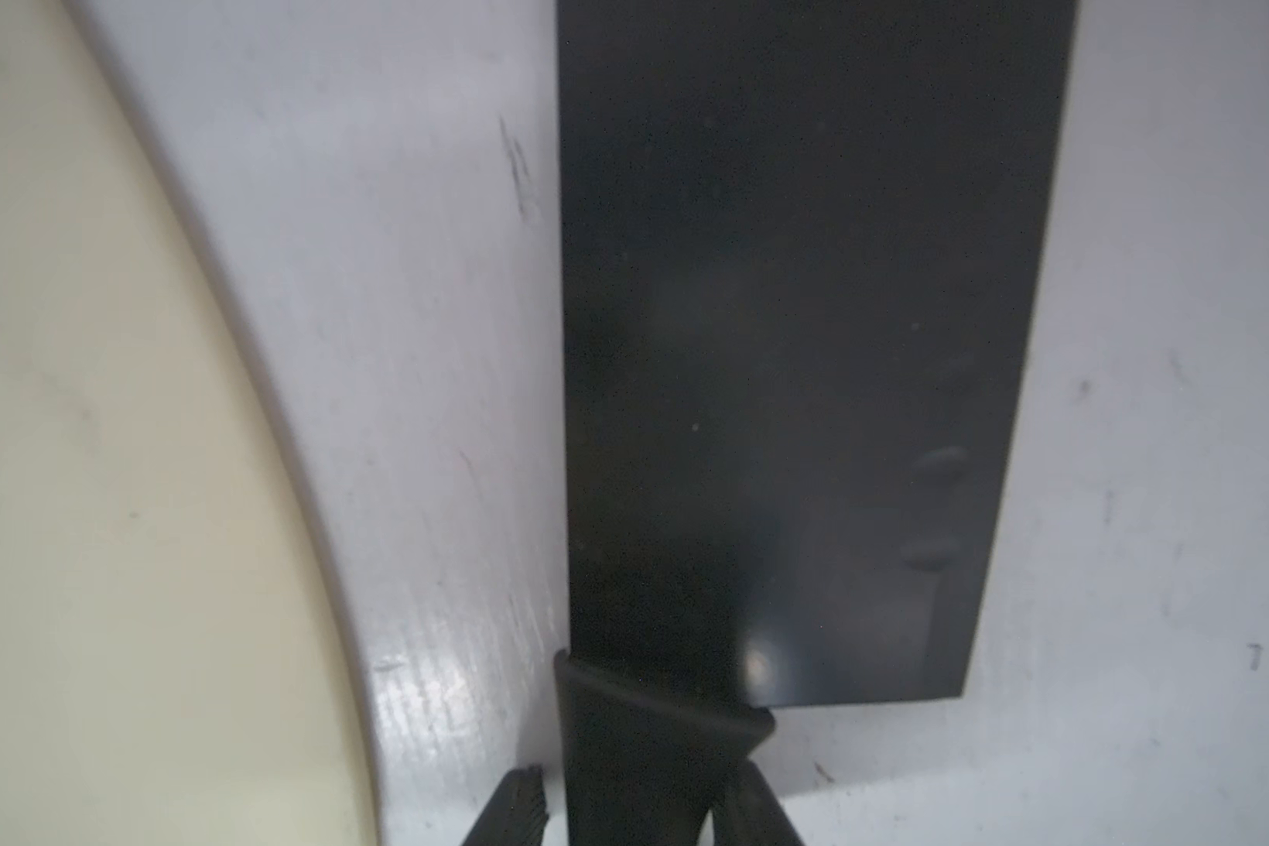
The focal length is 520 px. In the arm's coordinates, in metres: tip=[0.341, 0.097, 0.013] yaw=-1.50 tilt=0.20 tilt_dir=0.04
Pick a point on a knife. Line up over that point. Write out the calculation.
Knife: at (798, 363)
Spot straight below the gripper: (586, 773)
Error right in the image ≈ 0.028 m
Error up in the image ≈ 0.068 m
Image right, in the arm's axes = (cos(yaw), sin(yaw)) = (cos(-1.50), sin(-1.50)) = (0.071, -0.997)
Image up, in the arm's axes = (-sin(yaw), cos(yaw)) = (0.997, 0.071)
Move = error right × image right + error up × image up = 0.028 × (0.071, -0.997) + 0.068 × (0.997, 0.071) = (0.070, -0.023) m
New position = tip + move = (0.341, 0.097) + (0.070, -0.023) = (0.411, 0.074) m
Distance to move = √(0.070² + (-0.023)²) = 0.074 m
Lined up before the move (within 0.02 m)? 0.074 ≥ 0.02, so no
